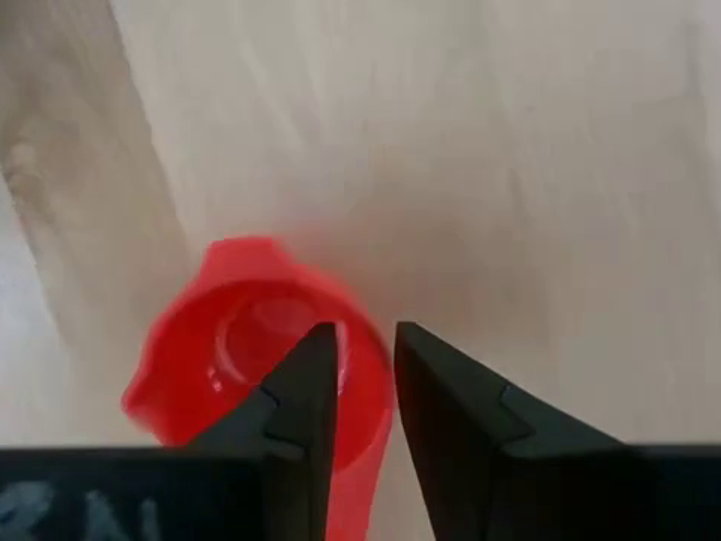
Input: Looking at this frame, should the TCP go left to align with the red cup near <233, 361>? Reply YES or NO.
Output: YES.
